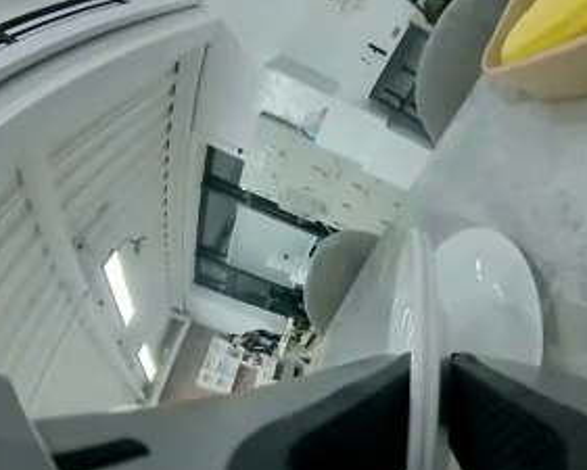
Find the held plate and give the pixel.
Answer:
[412, 351]

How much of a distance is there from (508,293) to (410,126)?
282.1 cm

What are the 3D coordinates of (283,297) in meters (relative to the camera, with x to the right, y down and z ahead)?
(-0.187, 1.001, 5.338)

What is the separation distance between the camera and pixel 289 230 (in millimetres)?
4385

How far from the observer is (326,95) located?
2626mm

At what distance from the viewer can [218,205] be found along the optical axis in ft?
15.028

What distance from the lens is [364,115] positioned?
2536 mm

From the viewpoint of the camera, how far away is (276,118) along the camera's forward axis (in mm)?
2950

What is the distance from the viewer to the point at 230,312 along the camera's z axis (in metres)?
5.722

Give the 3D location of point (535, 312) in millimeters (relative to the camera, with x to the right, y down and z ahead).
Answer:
(96, 36, 102)

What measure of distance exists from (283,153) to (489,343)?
10.137ft

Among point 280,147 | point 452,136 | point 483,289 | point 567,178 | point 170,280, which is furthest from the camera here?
point 170,280

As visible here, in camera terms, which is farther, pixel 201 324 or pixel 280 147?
pixel 201 324

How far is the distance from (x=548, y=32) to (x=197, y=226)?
5.078 meters

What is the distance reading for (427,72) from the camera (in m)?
0.364

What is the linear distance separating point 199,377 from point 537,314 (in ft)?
20.601

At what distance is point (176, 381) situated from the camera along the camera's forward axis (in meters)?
5.518

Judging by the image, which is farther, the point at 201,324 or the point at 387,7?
the point at 201,324
